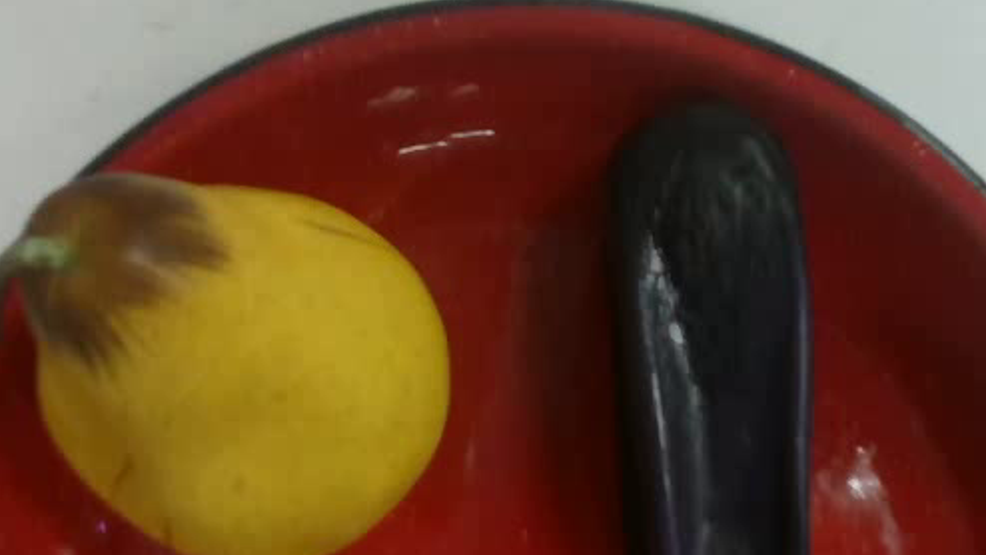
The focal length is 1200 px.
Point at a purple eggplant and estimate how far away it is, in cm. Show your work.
Pixel: (715, 458)
Edges: (625, 476), (806, 466)
Size in the image = sqrt((806 - 625)^2 + (476 - 466)^2) = 181 px
True size ≈ 3.5 cm
Depth = focal length * true size / size in the image = 1200 * 3.5 / 181 = 23.2 cm
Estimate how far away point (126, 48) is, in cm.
28.0
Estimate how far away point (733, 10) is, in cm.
28.0
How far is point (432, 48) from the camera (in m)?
0.246
